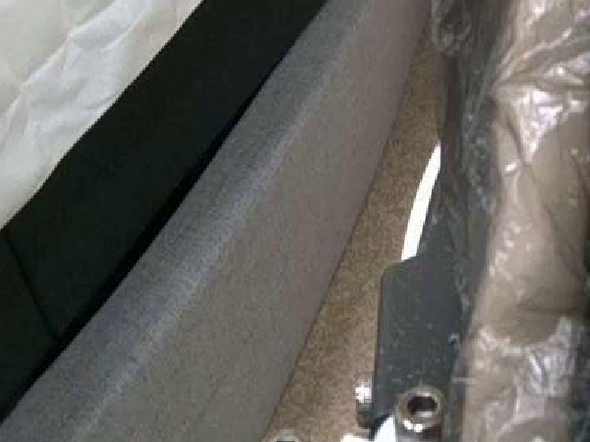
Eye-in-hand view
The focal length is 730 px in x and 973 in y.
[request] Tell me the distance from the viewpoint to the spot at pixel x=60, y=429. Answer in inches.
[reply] 18 in
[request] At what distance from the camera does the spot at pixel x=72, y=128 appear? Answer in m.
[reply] 0.41 m
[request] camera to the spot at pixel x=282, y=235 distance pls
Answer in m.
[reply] 0.63 m
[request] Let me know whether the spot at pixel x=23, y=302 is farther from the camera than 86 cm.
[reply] No
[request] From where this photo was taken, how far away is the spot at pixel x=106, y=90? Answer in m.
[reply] 0.42 m
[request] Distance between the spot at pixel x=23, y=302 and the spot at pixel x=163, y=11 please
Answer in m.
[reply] 0.15 m
